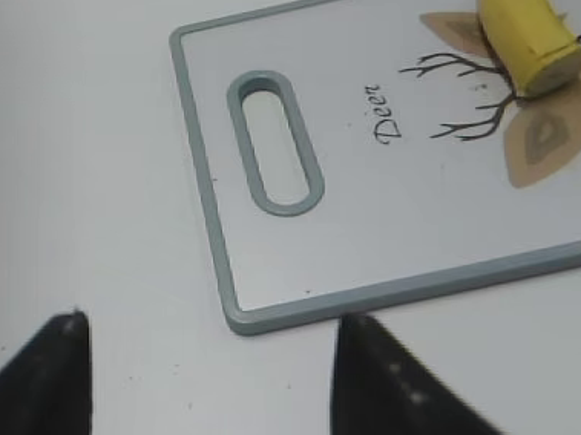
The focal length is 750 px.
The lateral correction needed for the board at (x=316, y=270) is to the right.
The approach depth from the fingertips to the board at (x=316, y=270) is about 0.230 metres.
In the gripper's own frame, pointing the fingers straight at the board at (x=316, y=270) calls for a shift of 0.055 metres to the right and 0.104 metres down.
